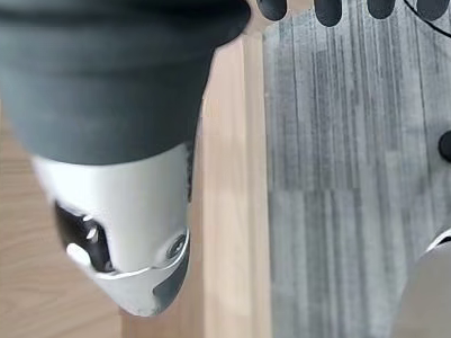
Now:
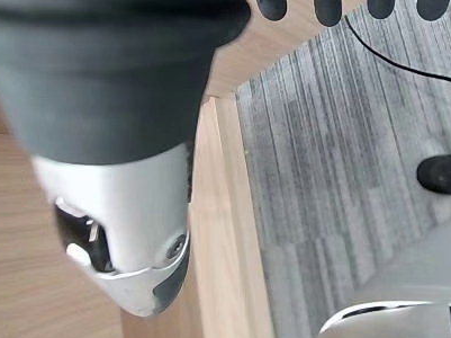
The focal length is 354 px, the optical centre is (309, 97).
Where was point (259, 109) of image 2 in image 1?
[285, 54]
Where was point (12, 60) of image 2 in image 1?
on the gripper
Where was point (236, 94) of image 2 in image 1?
[264, 34]
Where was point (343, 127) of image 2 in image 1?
[370, 86]
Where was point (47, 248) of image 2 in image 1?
hidden
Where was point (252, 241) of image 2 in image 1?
[261, 182]
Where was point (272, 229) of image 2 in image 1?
[282, 174]
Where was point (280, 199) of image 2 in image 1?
[294, 147]
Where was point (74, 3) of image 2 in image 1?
on the gripper
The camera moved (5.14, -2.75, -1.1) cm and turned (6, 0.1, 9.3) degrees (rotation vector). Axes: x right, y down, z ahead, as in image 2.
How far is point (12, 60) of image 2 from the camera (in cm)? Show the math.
Same point in image 1: it moves with the camera, so can't triangulate
Estimated depth ≈ 5.0 cm
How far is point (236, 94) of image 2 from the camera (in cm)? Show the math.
Same point in image 1: (264, 34)
Lens distortion: small
With the camera's turn undone = (264, 34) rotated by (-6, -0.1, -9.3) degrees = (257, 80)
Disparity in x = 257 - 236 = 21 px
Pixels from centre = 257 - 309 = -52 px
Depth = (focal length * move right - pixels from centre * move ahead) / disparity = (354 * 5.14 - (-52) * (-1.1)) / 21 = (1819.56 - 57.2) / 21 = 1762.36 / 21 = 83.9 cm
